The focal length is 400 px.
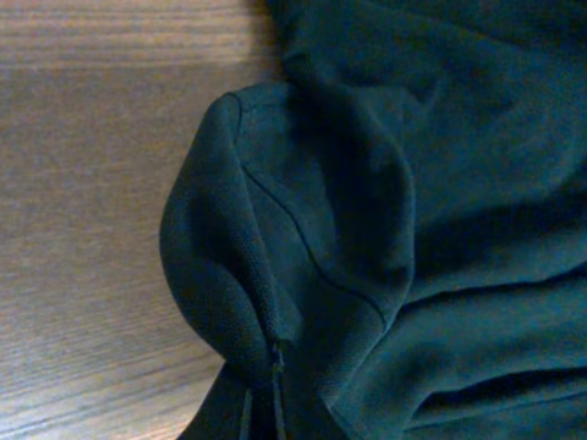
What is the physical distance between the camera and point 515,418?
253 mm

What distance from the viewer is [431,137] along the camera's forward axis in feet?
0.785

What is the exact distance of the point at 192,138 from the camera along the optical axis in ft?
0.649

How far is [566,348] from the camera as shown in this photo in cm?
26.1

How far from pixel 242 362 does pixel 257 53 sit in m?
0.174

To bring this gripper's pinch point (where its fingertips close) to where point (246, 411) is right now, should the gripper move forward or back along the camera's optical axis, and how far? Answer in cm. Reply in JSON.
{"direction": "back", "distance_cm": 3.1}

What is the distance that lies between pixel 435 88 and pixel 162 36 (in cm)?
15.7

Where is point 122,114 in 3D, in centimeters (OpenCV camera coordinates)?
(-8.3, -5.1, 18.8)

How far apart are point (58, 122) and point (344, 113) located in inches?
5.58

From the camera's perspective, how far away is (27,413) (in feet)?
0.567

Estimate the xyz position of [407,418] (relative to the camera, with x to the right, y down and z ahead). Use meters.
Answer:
(0.064, 0.112, 0.227)

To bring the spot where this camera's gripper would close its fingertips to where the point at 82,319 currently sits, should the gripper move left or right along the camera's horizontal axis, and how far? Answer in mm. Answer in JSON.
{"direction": "left", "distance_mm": 92}

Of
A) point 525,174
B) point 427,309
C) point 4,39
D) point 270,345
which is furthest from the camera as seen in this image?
point 525,174

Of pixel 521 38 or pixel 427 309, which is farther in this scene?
pixel 521 38

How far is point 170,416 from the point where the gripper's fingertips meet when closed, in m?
0.128

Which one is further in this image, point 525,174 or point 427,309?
point 525,174

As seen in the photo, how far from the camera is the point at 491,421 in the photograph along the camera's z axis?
9.74 inches

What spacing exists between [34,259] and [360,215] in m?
0.164

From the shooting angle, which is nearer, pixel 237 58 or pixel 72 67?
pixel 72 67

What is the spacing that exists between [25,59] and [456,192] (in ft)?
0.788

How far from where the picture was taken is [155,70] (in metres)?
0.193

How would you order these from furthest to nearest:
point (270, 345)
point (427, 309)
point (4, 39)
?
1. point (427, 309)
2. point (4, 39)
3. point (270, 345)

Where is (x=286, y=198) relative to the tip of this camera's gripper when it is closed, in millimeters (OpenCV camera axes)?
(3, -45, 117)

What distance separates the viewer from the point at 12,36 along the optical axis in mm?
173

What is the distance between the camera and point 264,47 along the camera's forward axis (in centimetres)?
21.0

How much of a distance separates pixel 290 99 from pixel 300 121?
1.3 centimetres

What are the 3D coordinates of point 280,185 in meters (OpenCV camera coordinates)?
(-0.007, -0.018, 0.211)
